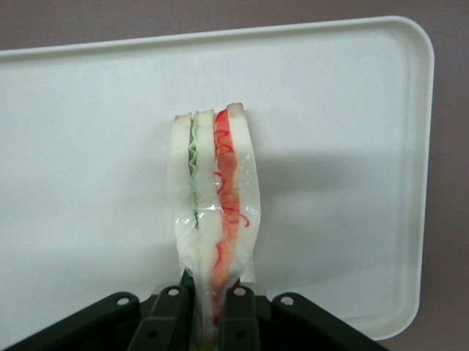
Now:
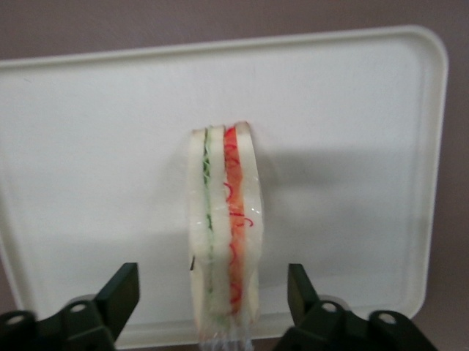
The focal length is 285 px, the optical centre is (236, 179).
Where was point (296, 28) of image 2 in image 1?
[272, 19]
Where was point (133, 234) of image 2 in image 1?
[100, 248]
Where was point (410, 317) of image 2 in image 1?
[405, 327]
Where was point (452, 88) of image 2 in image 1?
[439, 81]
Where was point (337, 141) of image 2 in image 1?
[321, 140]
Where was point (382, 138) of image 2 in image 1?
[368, 136]
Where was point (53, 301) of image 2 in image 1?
[10, 329]
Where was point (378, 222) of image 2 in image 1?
[367, 227]
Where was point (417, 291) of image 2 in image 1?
[411, 299]
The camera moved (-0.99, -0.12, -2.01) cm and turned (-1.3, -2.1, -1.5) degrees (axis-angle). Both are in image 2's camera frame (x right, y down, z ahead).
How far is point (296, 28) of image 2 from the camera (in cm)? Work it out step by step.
Same point in image 1: (272, 19)
Lens distortion: small
Corrected for the turn = (272, 19) rotated by (1.3, 2.1, 1.5) degrees = (288, 11)
Disparity in y = 11 − 28 = -17 px
Pixels from centre = 11 − 179 = -168 px
Depth = (focal length × move down − pixels from centre × move ahead) / disparity = (285 × (-0.12) − (-168) × (-2.01)) / (-17) = (-34.2 − 337.68) / (-17) = -371.88 / (-17) = 21.9 cm
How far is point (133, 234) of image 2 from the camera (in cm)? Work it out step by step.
Same point in image 1: (100, 248)
Lens distortion: small
Corrected for the turn = (100, 248) rotated by (1.3, 2.1, 1.5) degrees = (112, 237)
Disparity in x = 112 − 133 = -21 px
Pixels from centre = 112 − 236 = -124 px
Depth = (focal length × move right − pixels from centre × move ahead) / disparity = (285 × (-0.99) − (-124) × (-2.01)) / (-21) = (-282.15 − 249.24) / (-21) = -531.39 / (-21) = 25.3 cm
